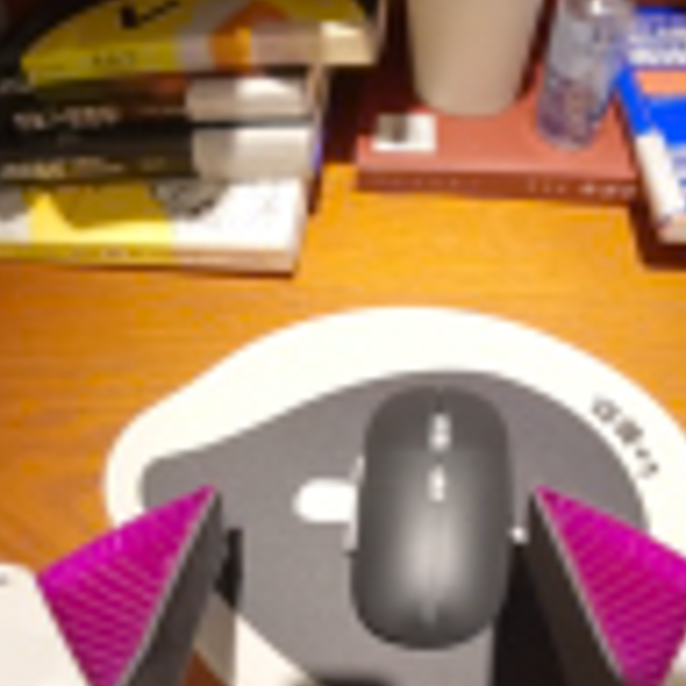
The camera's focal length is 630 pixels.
[request] What is the distance between the camera and point x=346, y=518 in centimeters?
[reply] roughly 25.2 cm
[request] Is point x=603, y=346 located more distant from the camera compared to point x=25, y=660? (yes/no)
[reply] yes
[request] Let me check the distance from point x=596, y=75 to point x=25, y=660. Answer in centimeters.
[reply] roughly 33.1 cm
[request] Ranking point x=553, y=225 and point x=596, y=75 by distance from the camera, which comes out farther?
[reply] point x=553, y=225
[request] When you look at this picture and think about how far things are from the camera, which would you say is nearer, point x=82, y=67 or point x=418, y=596?
[reply] point x=418, y=596
[request] Any idea how far point x=82, y=67 is from point x=603, y=346 in centimeters?
[reply] roughly 31.7 cm
